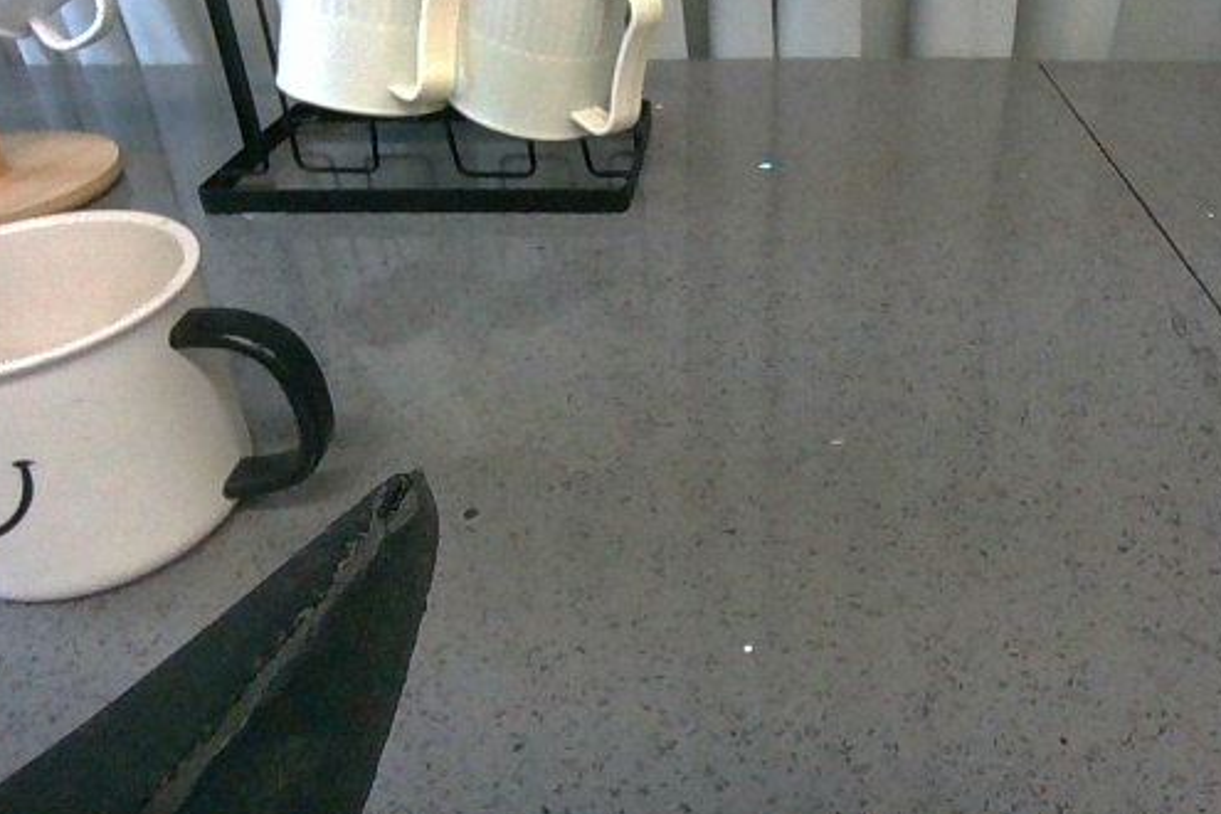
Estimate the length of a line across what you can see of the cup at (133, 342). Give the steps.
Real size ≈ 11.3 cm
Edge pixels: (133, 213), (133, 578)
Size in pixels = 578 − 213 = 365 px
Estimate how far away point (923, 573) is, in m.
0.292
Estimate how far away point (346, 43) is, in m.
0.448
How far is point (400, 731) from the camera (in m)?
0.249
